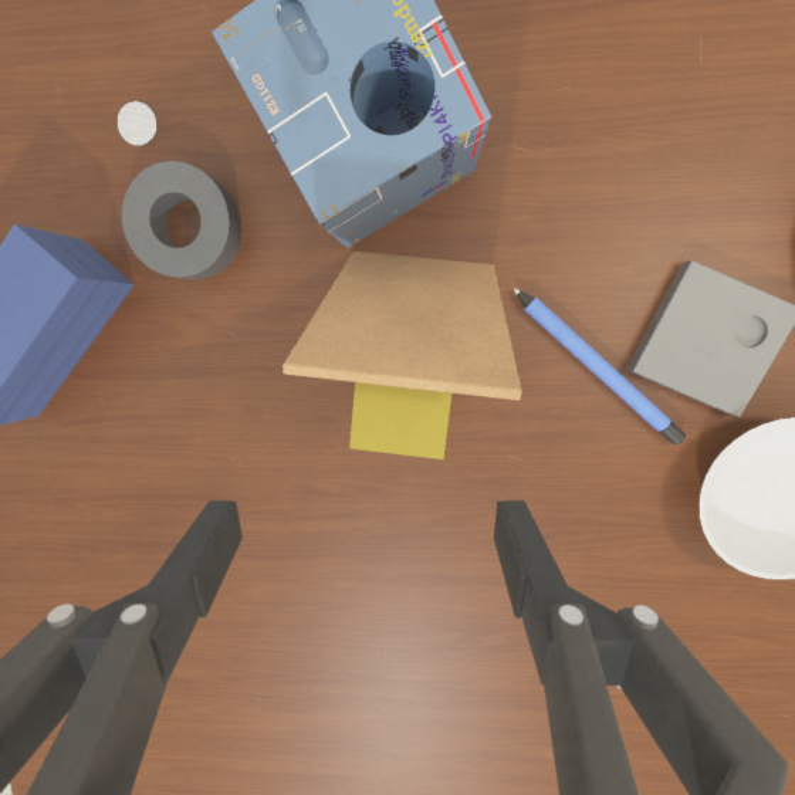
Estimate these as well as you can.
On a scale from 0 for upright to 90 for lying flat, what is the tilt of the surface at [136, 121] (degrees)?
90°
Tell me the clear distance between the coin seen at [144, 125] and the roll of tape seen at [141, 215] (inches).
0.8 in
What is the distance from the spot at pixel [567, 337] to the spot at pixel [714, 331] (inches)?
3.4 in
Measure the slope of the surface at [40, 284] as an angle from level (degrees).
0°
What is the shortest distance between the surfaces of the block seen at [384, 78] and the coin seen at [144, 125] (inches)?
2.8 in
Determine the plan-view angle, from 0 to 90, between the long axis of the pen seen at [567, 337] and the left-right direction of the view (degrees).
41°
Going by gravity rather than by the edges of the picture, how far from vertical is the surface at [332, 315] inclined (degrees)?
24°
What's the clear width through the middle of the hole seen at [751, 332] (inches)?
0.7 in
